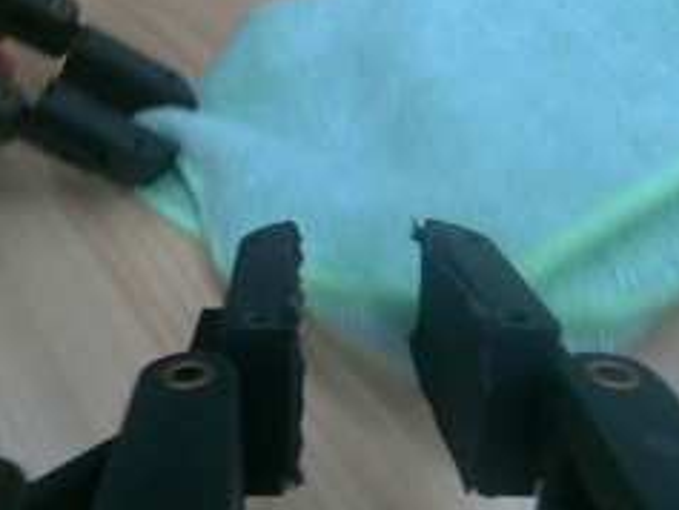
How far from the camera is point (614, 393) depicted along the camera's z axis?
0.226 ft

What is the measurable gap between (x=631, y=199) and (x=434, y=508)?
0.090m

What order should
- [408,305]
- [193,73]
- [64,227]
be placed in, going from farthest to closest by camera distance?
[193,73] → [64,227] → [408,305]

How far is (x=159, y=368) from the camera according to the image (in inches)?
2.80

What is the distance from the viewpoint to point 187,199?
0.188m

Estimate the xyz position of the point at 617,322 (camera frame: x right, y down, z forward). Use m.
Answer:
(0.063, 0.015, 0.146)

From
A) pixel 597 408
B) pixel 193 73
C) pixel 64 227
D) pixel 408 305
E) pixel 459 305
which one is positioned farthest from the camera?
pixel 193 73

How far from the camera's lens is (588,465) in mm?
63

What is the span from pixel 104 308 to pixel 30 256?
34mm

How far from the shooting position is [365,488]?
0.480ft

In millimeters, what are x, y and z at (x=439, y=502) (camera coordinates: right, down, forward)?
(22, 56, 143)

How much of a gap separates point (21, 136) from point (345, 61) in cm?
9.7

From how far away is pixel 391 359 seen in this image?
6.04 inches

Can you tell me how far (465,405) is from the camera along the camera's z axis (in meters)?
0.085

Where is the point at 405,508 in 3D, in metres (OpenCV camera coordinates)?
(0.015, 0.057, 0.144)

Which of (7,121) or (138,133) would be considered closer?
(7,121)

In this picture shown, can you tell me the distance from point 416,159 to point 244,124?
54 mm

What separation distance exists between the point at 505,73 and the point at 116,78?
0.117 m

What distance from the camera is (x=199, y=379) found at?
0.070 m

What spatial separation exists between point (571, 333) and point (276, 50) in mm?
121

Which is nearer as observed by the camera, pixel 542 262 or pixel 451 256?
pixel 451 256

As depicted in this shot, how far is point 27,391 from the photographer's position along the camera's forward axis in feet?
0.553
